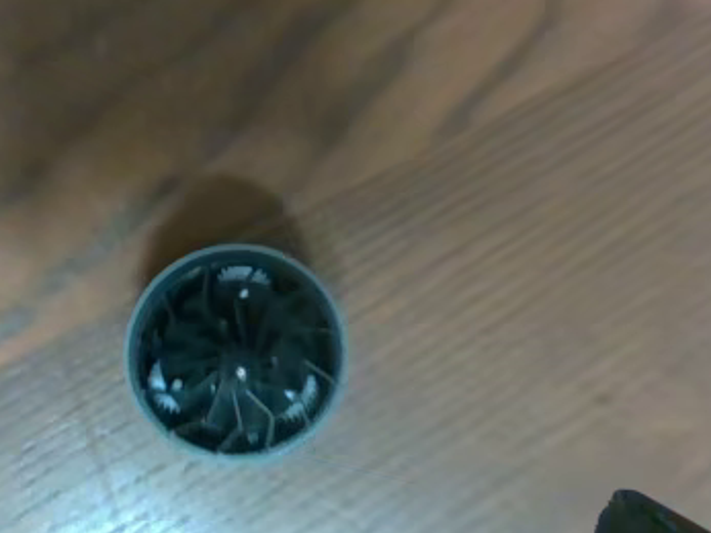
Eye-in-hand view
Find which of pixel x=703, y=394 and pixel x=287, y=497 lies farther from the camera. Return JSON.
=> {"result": "pixel x=703, y=394"}
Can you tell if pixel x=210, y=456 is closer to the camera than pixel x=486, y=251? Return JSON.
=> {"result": true}
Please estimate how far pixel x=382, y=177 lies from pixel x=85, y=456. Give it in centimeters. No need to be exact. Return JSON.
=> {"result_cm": 11}
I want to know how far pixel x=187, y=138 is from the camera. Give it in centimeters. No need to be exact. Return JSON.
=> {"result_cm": 16}
